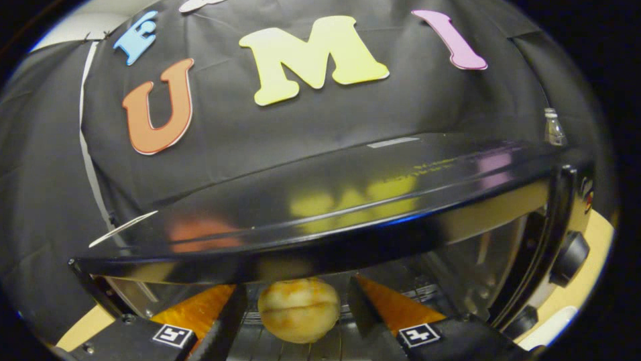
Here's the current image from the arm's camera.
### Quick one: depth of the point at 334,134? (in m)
0.525 meters.

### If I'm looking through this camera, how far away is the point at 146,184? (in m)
0.541 meters.

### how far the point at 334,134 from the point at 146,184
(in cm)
62.2 centimeters.

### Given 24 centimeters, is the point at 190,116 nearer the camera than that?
No.

